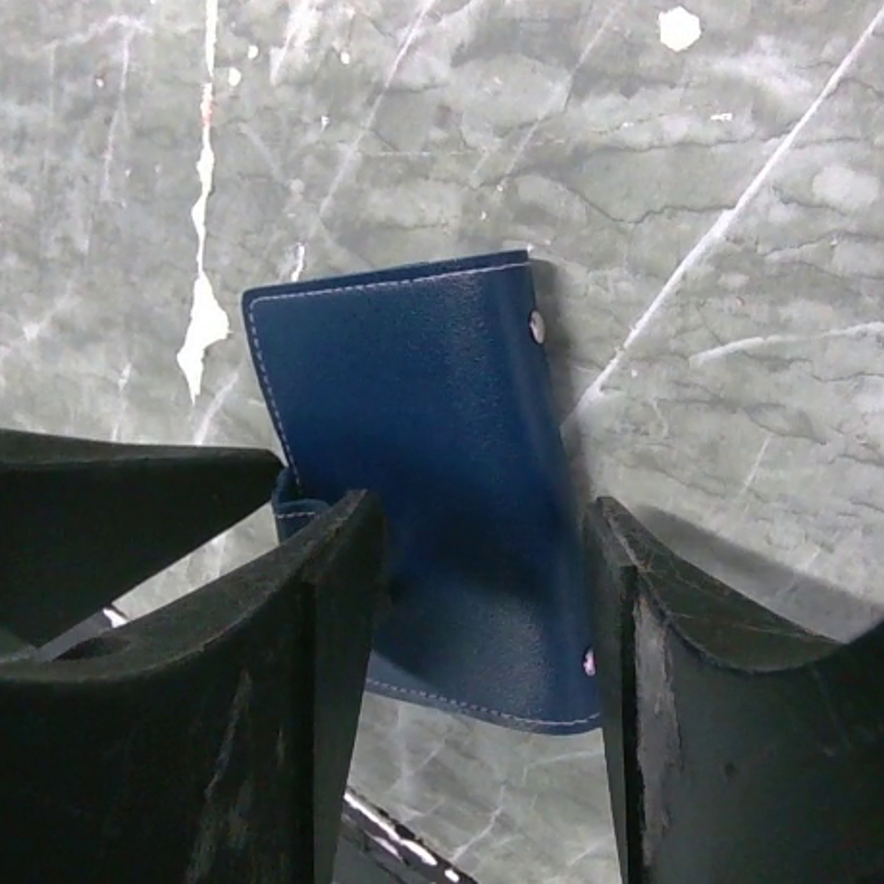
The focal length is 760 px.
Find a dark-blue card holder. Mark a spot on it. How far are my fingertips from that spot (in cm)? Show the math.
Where the fingertips would meet: pixel (495, 502), depth: about 14.9 cm
Dark-blue card holder: pixel (405, 374), depth: about 15.7 cm
Forward = object depth - fingertip depth = 15.7 - 14.9 = 0.8 cm
Right of the fingertips: about -1.9 cm
Down from the fingertips: about -2.5 cm
Distance = sqrt(forward^2 + right^2 + down^2) = sqrt(0.8^2 + (-1.9)^2 + (-2.5)^2) = 3.2 cm
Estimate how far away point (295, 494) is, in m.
0.187
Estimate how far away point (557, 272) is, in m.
0.154
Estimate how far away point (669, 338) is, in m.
0.146
